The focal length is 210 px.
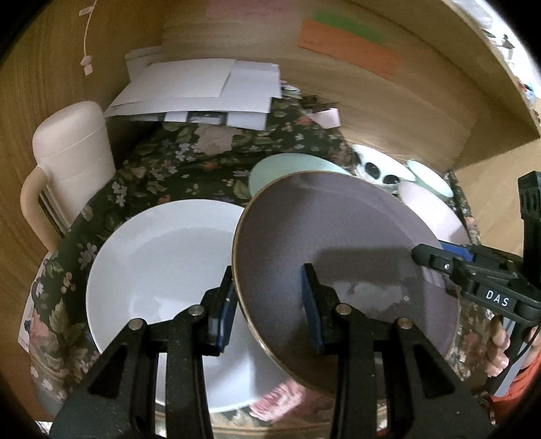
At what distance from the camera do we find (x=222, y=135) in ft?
0.828

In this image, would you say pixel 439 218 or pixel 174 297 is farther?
pixel 439 218

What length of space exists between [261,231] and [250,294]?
0.144 feet

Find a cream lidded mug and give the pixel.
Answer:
(74, 162)

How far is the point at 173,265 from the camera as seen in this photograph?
0.567 feet

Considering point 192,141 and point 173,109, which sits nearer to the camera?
point 173,109

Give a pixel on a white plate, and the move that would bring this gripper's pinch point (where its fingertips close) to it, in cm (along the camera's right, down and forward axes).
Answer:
(162, 270), offset (-9.8, 1.3, 3.5)

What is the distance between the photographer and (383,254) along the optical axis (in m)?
0.158

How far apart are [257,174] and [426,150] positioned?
1.509 ft

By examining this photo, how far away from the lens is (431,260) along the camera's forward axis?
13.6cm

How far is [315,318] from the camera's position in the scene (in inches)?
2.97

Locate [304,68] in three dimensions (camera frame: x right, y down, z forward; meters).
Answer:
(0.064, -0.279, 0.312)

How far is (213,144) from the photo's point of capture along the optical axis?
25.8 cm

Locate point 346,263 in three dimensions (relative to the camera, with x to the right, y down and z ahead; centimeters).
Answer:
(5.7, 3.5, 14.7)

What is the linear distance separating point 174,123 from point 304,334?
26.2 cm

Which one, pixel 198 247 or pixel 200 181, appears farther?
pixel 200 181

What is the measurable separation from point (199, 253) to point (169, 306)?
60 millimetres

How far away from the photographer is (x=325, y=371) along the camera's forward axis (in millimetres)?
87

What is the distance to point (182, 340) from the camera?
2.30 inches
